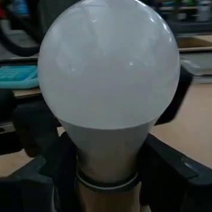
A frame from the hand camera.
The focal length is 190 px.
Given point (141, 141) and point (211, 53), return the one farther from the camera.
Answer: From the camera's viewpoint, the farther of point (141, 141) and point (211, 53) is point (211, 53).
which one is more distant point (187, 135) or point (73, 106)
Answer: Comparing how far point (187, 135) and point (73, 106) are from the camera, the farther is point (187, 135).
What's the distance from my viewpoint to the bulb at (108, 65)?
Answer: The bulb at (108, 65) sits 2.3 in from the camera.
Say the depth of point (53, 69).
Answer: In camera coordinates, point (53, 69) has a depth of 2.4 in.
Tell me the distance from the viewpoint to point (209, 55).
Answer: The range from the camera to point (209, 55) is 20.1 in.
